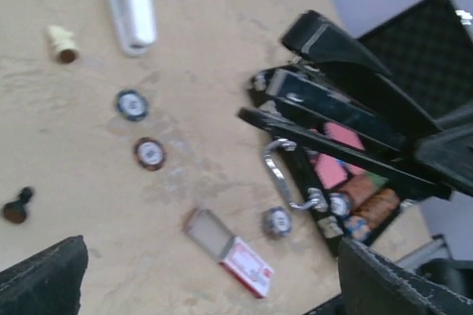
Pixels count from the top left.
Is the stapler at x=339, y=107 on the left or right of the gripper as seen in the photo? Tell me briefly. Hmm, right.
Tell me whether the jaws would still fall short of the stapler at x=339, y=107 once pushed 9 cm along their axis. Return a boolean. True
